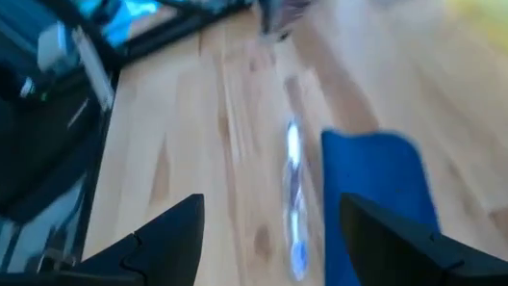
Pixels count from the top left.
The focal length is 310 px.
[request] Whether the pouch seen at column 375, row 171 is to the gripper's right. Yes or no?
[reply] yes
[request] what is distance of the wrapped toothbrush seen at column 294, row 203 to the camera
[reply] The wrapped toothbrush seen at column 294, row 203 is at a depth of 332 mm.
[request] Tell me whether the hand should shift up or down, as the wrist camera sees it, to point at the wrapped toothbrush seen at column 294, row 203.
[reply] To point right at the wrapped toothbrush seen at column 294, row 203, the image-frame shift for the gripper is down.
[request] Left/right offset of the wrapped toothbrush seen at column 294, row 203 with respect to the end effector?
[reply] With respect to the gripper tips, the lateral displacement of the wrapped toothbrush seen at column 294, row 203 is 39 mm to the right.
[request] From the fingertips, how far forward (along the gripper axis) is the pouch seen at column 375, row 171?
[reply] Along the gripper's pointing direction, the pouch seen at column 375, row 171 lies ahead of the fingertips by 188 mm.
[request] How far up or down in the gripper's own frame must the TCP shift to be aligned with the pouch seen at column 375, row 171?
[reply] The up/down offset of the pouch seen at column 375, row 171 from the tool axis, in gripper coordinates, is 73 mm down.
